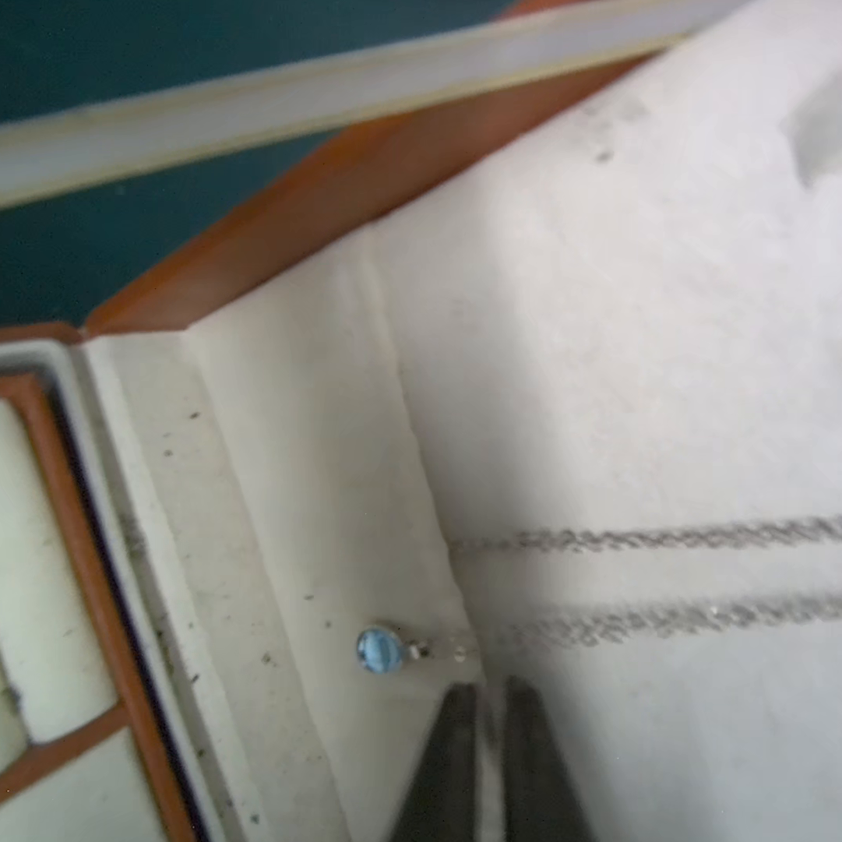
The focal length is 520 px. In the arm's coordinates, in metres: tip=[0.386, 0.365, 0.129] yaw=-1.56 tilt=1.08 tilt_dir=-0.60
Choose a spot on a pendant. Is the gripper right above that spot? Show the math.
Pendant: pixel (380, 648)
Going straight down, the gripper lands at: (482, 717)
Offset right in the picture: about -0.011 m
Offset up in the picture: about 0.010 m
Picture right, in the arm's axes = (cos(yaw), sin(yaw)) = (cos(-1.56), sin(-1.56)) = (0.011, -1.000)
Picture up, in the arm's axes = (-sin(yaw), cos(yaw)) = (1.000, 0.011)
Move = offset right * picture right + offset up * picture up = -0.011 * (0.011, -1.000) + 0.010 * (1.000, 0.011) = (0.010, 0.011) m
Target = tip + move = (0.386, 0.365) + (0.010, 0.011) = (0.396, 0.376) m
Distance to move = sqrt(0.010^2 + 0.011^2) = 0.015 m
Lined up (within 0.02 m)? 0.015 < 0.02, so yes
